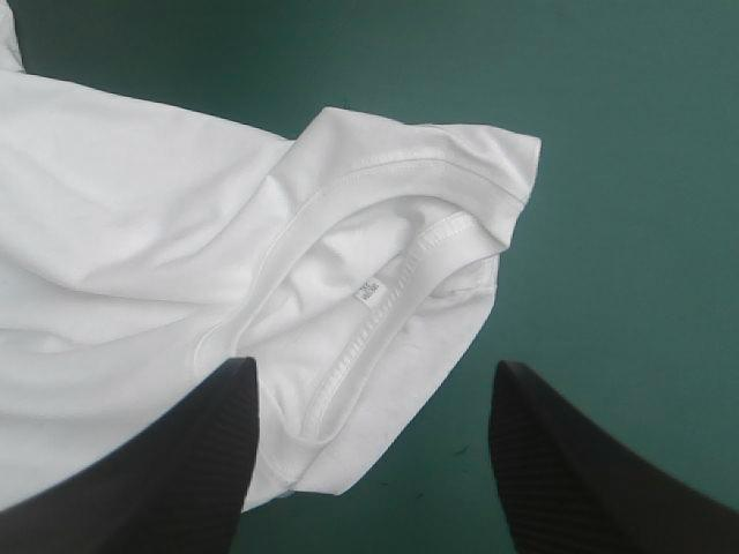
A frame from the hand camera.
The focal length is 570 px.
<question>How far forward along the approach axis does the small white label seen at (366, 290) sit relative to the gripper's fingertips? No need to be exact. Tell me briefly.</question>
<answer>That'd be 175 mm.</answer>
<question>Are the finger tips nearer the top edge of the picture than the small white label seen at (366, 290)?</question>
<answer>No.</answer>
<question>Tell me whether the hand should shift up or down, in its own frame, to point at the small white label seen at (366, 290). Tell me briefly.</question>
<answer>You'd move down.</answer>
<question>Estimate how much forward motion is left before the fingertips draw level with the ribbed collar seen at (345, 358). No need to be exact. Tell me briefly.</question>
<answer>159 mm ahead.</answer>
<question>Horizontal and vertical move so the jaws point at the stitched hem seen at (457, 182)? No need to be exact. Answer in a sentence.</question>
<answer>43 mm to the right and 3 mm up should do it.</answer>
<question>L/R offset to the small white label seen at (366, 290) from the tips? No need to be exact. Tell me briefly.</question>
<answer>Approximately 3 mm to the left.</answer>
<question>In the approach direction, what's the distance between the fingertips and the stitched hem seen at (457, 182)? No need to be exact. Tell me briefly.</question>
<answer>179 mm or so.</answer>
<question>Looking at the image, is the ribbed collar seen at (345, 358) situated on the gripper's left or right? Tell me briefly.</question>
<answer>From what I can see, left.</answer>
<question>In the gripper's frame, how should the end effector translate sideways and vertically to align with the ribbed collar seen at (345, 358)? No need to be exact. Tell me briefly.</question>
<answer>Shift 14 mm to the left and 87 mm down.</answer>
